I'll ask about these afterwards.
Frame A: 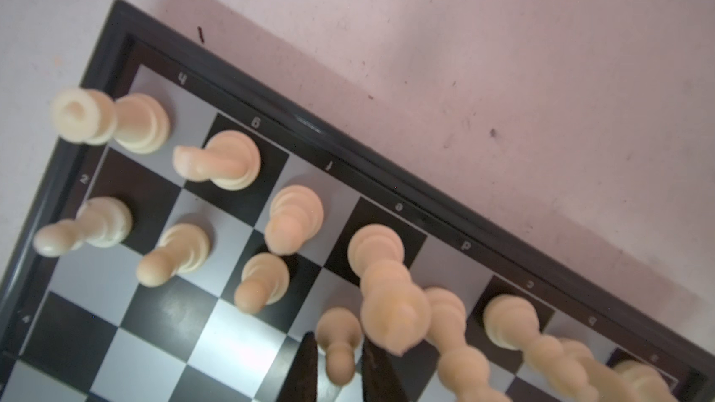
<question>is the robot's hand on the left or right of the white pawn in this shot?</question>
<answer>right</answer>
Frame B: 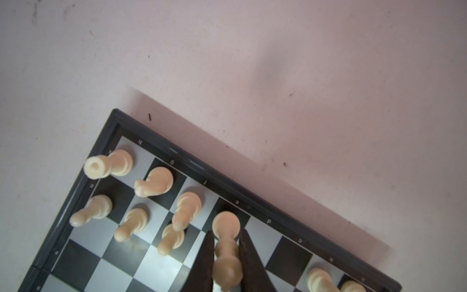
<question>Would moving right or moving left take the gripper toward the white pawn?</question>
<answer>left</answer>
